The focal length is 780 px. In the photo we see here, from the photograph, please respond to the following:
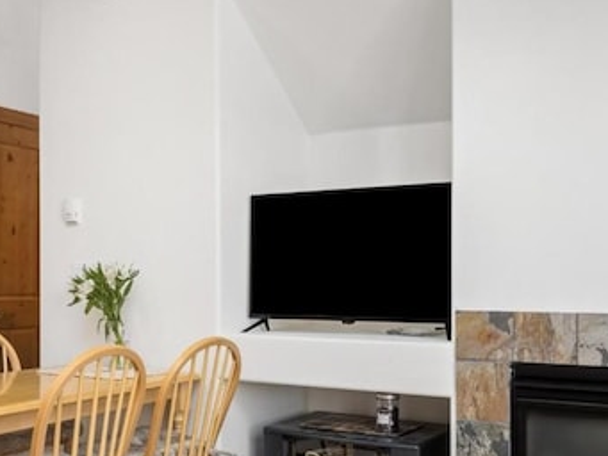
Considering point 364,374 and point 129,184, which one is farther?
point 129,184

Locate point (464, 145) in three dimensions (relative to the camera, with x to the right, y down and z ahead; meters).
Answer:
(0.55, -0.28, 2.70)

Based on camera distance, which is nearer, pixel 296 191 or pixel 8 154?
pixel 296 191

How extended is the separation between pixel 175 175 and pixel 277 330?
0.81 metres

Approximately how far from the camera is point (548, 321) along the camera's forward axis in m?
2.51

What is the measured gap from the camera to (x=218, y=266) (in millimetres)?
3221

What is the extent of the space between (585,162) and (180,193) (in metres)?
1.65

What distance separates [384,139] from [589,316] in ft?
4.89

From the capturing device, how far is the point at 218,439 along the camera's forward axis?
315cm

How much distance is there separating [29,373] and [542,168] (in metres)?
2.16

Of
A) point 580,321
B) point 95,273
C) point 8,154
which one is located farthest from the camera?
point 8,154

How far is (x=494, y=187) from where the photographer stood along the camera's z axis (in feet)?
8.63

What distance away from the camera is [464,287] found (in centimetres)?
266

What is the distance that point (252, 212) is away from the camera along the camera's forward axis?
3427 mm

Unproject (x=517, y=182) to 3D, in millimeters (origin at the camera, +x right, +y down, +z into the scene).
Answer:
(711, -150, 2593)

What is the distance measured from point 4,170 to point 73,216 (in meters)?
1.66

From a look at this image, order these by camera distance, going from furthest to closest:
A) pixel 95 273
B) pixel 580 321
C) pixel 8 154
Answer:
pixel 8 154, pixel 95 273, pixel 580 321

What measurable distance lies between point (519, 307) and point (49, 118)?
2.40 metres

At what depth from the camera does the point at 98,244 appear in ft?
11.7

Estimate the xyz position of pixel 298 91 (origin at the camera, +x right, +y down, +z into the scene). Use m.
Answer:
(-0.02, -0.62, 3.67)

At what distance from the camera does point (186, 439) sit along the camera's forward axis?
2.88 m

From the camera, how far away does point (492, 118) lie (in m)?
2.65

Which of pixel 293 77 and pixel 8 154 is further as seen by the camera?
pixel 8 154
